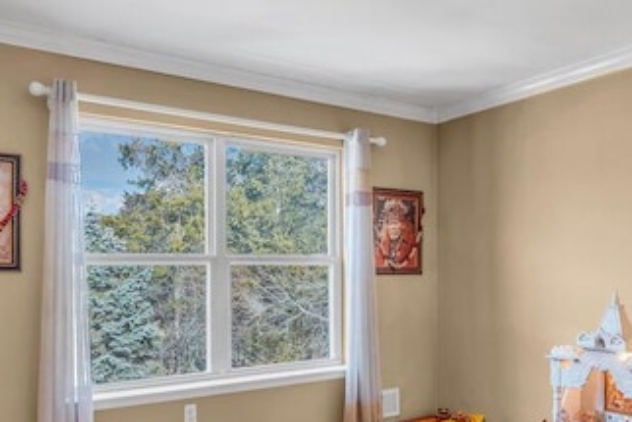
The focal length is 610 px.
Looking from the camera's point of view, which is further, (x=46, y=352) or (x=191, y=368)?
(x=191, y=368)

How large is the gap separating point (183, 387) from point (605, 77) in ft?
9.93

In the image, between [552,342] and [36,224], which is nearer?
[36,224]

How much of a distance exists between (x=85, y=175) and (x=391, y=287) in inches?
88.0

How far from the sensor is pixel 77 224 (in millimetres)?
3083

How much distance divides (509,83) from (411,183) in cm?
96

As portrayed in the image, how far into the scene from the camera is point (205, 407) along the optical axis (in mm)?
3507

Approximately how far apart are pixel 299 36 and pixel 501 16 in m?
1.01

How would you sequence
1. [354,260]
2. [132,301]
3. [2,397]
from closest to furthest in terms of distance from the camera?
[2,397], [132,301], [354,260]

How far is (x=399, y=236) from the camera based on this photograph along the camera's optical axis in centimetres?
449

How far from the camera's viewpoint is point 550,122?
3.98 metres

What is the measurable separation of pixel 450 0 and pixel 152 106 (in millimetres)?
1669

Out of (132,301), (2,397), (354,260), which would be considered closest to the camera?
(2,397)

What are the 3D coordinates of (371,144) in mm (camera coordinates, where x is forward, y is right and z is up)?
(4304, 379, 442)

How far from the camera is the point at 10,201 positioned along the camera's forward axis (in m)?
3.00

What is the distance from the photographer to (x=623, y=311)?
3256 mm

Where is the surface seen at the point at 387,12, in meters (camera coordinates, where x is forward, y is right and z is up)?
(3.06, 0.34, 0.93)

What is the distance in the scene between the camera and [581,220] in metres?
3.76

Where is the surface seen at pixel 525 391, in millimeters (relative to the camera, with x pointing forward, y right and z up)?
(3944, 1366, -1192)

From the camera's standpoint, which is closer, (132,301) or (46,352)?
(46,352)

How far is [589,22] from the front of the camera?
3.19 m

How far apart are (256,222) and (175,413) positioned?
1.28m

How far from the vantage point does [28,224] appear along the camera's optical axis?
3.04m
